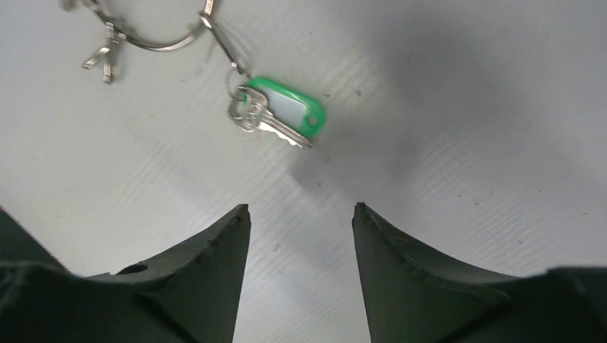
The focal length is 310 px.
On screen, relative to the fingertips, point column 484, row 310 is lower.
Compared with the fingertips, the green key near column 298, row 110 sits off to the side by 2 millimeters left.
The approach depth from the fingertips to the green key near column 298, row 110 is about 55 millimeters.
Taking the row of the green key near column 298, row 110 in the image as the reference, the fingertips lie below it.
